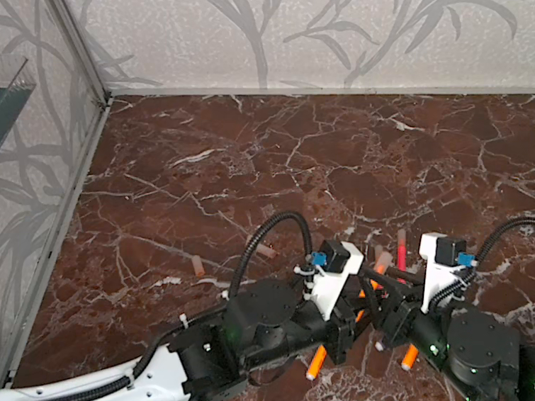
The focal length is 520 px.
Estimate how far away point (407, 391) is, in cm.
81.9
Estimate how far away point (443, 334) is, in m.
0.60
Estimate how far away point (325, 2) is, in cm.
109.8
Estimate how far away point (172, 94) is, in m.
1.25
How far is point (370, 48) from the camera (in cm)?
119.9
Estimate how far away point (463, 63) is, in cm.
123.2
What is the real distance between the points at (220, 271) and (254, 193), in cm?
17.7
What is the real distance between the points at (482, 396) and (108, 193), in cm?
81.0
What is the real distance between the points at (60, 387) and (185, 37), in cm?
81.6
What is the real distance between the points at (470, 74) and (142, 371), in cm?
98.1
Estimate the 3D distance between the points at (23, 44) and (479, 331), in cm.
93.5
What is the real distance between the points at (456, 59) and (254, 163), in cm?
52.9
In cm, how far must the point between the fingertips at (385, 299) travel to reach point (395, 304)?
8.5
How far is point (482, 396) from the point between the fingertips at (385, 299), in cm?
18.2
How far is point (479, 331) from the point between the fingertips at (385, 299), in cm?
19.9
